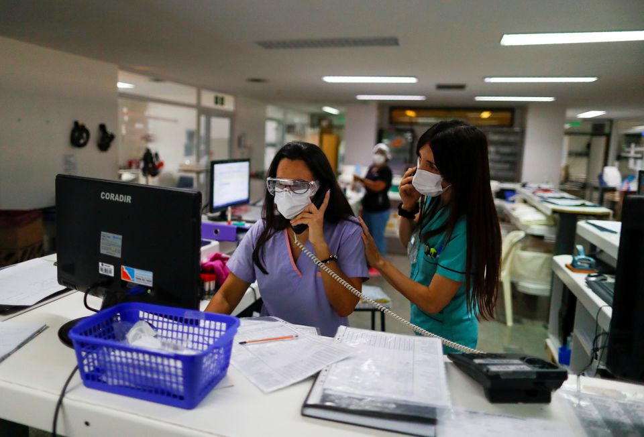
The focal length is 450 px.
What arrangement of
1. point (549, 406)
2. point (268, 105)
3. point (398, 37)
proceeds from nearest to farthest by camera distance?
point (549, 406) < point (398, 37) < point (268, 105)

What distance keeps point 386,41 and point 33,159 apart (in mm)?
4098

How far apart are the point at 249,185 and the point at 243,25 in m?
1.38

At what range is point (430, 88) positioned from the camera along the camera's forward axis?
291 inches

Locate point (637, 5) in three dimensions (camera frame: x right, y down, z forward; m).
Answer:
(2.08, -1.41, 2.98)

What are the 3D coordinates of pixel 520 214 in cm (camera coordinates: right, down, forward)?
(196, -4, 447)

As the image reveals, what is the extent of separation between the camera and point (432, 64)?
5234 mm

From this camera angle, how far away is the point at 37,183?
522cm

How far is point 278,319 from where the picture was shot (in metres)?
1.51

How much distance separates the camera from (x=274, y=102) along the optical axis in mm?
11422

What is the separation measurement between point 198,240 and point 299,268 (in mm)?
542

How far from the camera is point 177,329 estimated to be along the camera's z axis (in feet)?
3.99

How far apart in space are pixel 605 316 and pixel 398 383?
1711 millimetres

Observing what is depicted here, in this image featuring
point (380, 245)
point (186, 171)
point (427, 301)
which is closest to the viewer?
point (427, 301)

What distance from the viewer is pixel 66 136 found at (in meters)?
5.52

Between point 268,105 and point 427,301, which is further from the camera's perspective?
point 268,105

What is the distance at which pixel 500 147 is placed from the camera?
9859 millimetres

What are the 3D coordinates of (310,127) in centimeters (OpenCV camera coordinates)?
(-42, -328, 1630)

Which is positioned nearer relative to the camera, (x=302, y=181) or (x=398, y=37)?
(x=302, y=181)

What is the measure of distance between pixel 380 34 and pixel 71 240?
11.0 feet

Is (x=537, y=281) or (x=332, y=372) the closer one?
(x=332, y=372)

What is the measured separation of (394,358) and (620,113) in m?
12.2

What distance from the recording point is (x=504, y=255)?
13.7 feet
